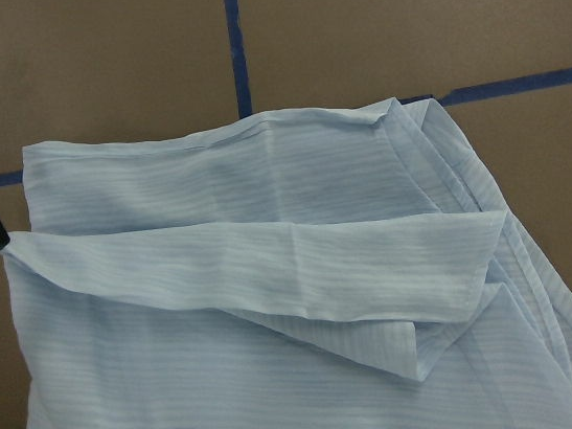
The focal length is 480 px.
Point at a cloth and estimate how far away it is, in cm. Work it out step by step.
Position in the image: (306, 267)
Edges: (5, 263), (549, 263)
Size in the image = 549 − 5 = 544 px
Actual size ≈ 34.5 cm
Distance = focal length × actual size / size in the image = 480 × 34.5 / 544 = 30.4 cm
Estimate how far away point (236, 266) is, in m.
0.307
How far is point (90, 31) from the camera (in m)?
0.373
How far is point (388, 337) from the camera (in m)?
0.289
